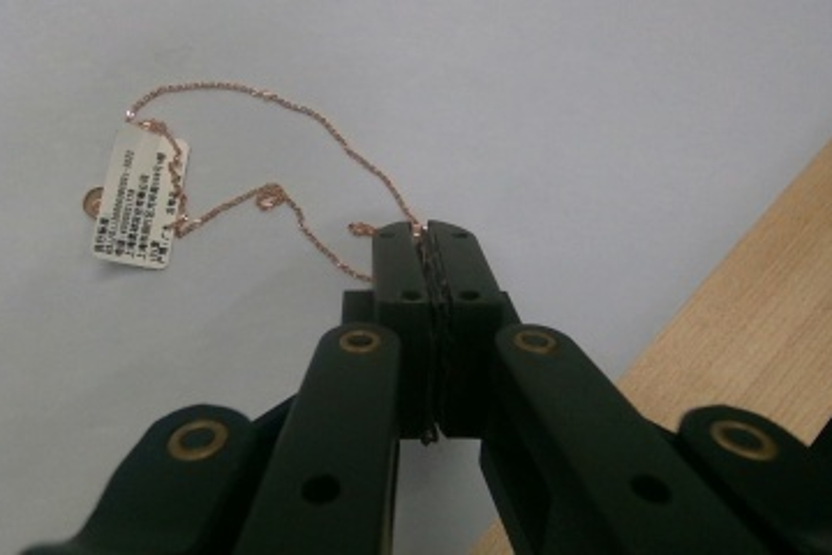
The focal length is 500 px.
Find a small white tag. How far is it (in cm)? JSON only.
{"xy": [139, 204], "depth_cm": 10.7}
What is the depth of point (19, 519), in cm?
9.3
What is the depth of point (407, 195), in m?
0.116
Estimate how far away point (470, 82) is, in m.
0.125
